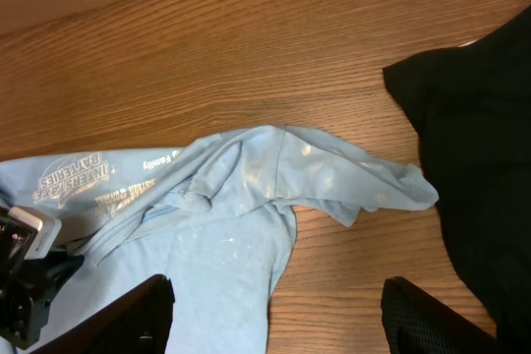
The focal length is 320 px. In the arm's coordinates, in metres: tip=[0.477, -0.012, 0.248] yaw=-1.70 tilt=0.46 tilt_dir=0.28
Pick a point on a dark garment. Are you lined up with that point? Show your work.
Dark garment: pixel (494, 96)
Where the gripper would land: (323, 206)
Offset right in the image ≈ 0.156 m
Offset up in the image ≈ 0.106 m
Image right, in the arm's axes = (cos(yaw), sin(yaw)) = (cos(-1.70), sin(-1.70)) = (-0.129, -0.992)
Image up, in the arm's axes = (-sin(yaw), cos(yaw)) = (0.992, -0.129)
Move = offset right · image right + offset up · image up = 0.156 · (-0.129, -0.992) + 0.106 · (0.992, -0.129) = (0.085, -0.168) m
Goal = tip + move = (0.477, -0.012) + (0.085, -0.168) = (0.562, -0.180) m
Length of the move = √(0.085² + (-0.168)²) = 0.188 m
Lined up (within 0.02 m)? 0.188 ≥ 0.02, so no
